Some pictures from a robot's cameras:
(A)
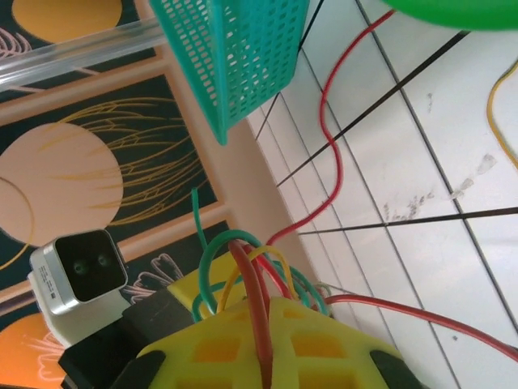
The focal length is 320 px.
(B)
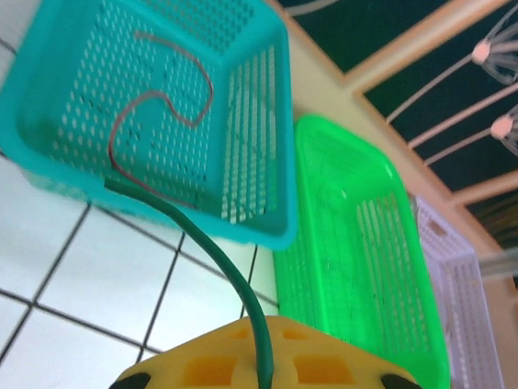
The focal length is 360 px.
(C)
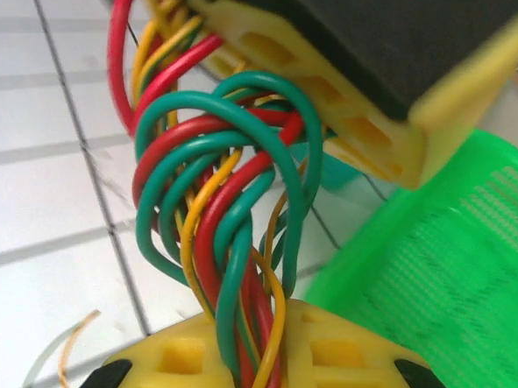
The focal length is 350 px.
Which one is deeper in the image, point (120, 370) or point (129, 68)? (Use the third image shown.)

point (129, 68)

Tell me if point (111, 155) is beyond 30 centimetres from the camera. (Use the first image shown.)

yes

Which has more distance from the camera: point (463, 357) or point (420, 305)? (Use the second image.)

point (463, 357)

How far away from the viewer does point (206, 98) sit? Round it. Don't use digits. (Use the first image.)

thirty-nine centimetres

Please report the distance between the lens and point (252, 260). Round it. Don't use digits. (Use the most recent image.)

seven centimetres

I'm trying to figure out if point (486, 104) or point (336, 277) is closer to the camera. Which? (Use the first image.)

point (486, 104)

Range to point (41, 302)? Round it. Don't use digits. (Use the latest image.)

twenty-five centimetres

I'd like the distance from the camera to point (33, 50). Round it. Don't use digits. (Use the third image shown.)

thirty-nine centimetres

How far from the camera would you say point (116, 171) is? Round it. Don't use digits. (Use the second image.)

thirty-seven centimetres

